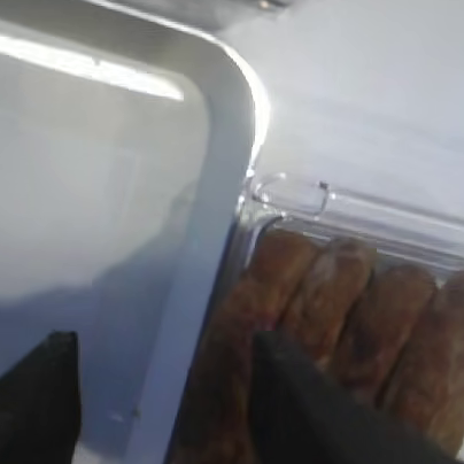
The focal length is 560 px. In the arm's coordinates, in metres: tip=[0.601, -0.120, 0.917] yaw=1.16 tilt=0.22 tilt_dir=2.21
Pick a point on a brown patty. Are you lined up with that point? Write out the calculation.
Brown patty: at (216, 379)
Where the gripper would land: (140, 282)
Error right in the picture ≈ 0.016 m
Error up in the picture ≈ -0.011 m
Picture right, in the arm's axes = (cos(yaw), sin(yaw)) = (cos(1.16), sin(1.16)) = (0.399, 0.917)
Picture up, in the arm's axes = (-sin(yaw), cos(yaw)) = (-0.917, 0.399)
Move = error right * picture right + error up * picture up = 0.016 * (0.399, 0.917) + (-0.011) * (-0.917, 0.399) = (0.016, 0.010) m
Goal = tip + move = (0.601, -0.120) + (0.016, 0.010) = (0.617, -0.110) m
Length of the move = sqrt(0.016^2 + 0.010^2) = 0.019 m
Lined up (within 0.02 m)? 0.019 < 0.02, so yes
